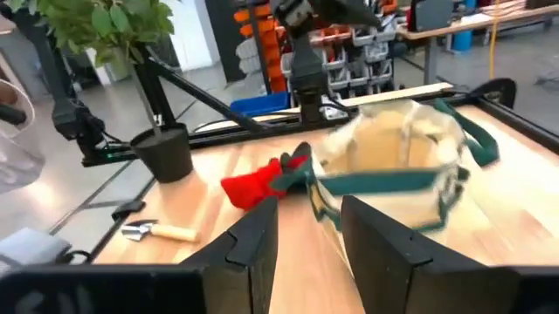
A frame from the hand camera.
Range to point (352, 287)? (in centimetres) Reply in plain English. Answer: Seen from the camera, point (352, 287) lies at a depth of 31 cm.
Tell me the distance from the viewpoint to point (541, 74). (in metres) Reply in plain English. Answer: Looking through the camera, point (541, 74) is about 2.60 m away.
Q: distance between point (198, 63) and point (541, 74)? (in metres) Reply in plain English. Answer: From point (198, 63) to point (541, 74) it is 4.50 m.
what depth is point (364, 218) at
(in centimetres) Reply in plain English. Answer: From the viewpoint of this photo, point (364, 218) is 8 cm away.
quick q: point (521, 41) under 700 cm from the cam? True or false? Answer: true
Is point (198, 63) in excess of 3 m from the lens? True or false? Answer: true
